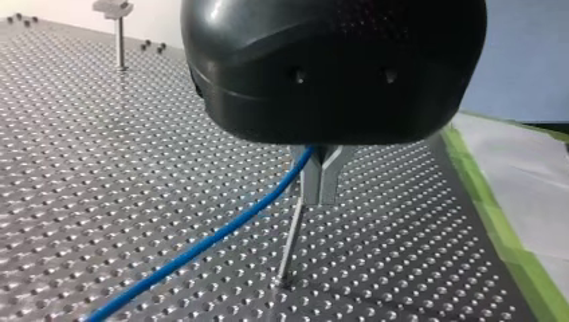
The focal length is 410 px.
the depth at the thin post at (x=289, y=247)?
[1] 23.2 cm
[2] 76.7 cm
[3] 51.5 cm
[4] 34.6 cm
[4]
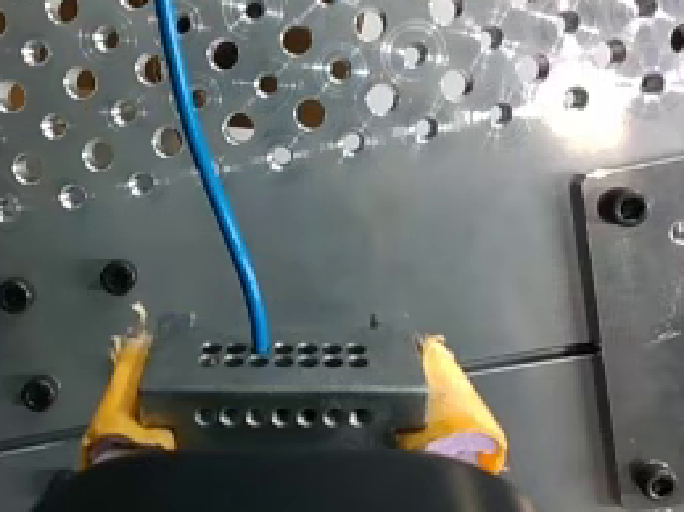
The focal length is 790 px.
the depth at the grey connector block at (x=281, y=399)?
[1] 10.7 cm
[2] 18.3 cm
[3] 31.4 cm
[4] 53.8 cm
[1]
